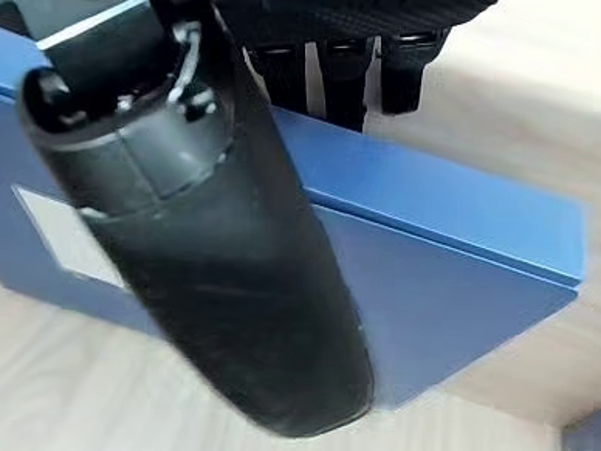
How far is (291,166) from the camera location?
0.243 ft

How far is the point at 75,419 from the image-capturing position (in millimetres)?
297

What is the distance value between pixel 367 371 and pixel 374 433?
251mm

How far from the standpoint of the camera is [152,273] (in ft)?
0.205

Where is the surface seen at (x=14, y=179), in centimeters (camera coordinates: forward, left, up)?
(18.0, 11.1, 1.8)

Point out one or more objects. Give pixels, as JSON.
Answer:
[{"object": "flat blue folder", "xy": [451, 264]}]

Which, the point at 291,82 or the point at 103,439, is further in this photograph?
the point at 103,439

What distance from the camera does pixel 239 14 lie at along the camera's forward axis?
0.059m

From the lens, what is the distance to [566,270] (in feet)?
0.424

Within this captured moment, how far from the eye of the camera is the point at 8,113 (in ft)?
0.453

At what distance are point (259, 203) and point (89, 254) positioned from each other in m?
0.207

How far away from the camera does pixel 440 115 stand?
0.153 metres

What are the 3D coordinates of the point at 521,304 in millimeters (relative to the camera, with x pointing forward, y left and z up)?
(145, -67, -24)

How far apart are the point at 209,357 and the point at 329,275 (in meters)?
0.023

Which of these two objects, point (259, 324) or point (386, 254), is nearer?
point (259, 324)

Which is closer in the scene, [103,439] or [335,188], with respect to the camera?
[335,188]

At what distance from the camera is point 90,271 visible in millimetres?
262

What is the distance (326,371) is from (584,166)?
121 mm
